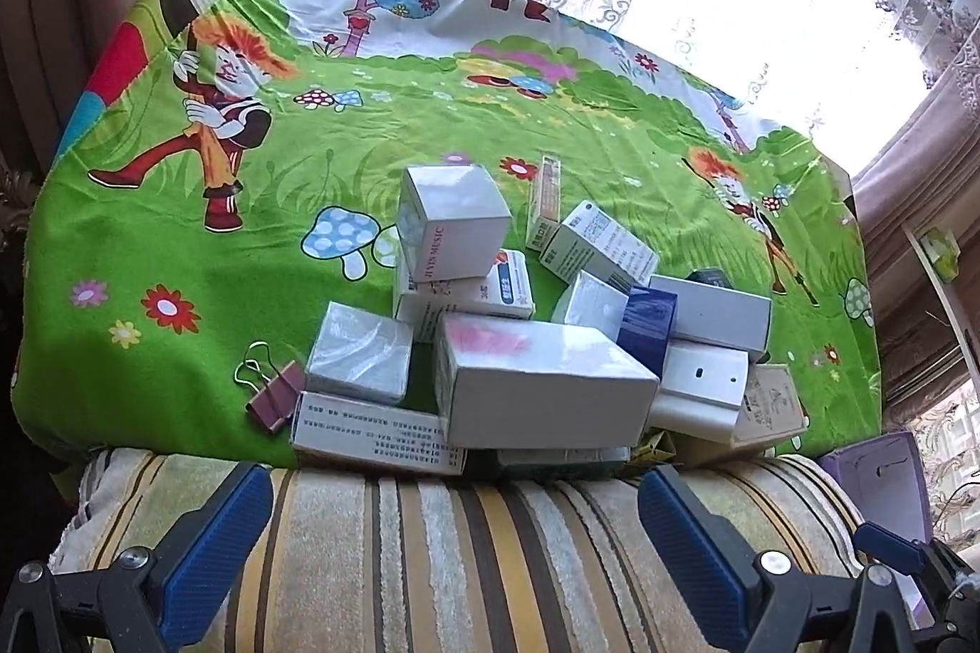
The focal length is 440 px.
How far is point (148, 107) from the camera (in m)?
0.24
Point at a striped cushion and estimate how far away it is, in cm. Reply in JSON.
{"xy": [462, 615], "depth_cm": 11.9}
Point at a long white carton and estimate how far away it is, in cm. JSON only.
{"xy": [541, 386], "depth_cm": 16.5}
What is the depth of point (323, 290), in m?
0.24
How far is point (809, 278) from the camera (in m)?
0.43
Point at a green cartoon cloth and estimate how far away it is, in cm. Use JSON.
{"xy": [176, 288], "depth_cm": 21.2}
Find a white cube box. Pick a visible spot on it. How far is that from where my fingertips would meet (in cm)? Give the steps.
Where the fingertips would meet: pixel (453, 452), depth ~ 13.1 cm
White cube box: pixel (454, 220), depth ~ 18.3 cm
Forward = object depth - fingertip depth = 18.3 - 13.1 = 5.2 cm
Right of the fingertips ~ 0.0 cm
Down from the fingertips ~ -8.5 cm
Distance = sqrt(forward**2 + right**2 + down**2) = sqrt(5.2**2 + 0.0**2 + (-8.5)**2) = 10.0 cm
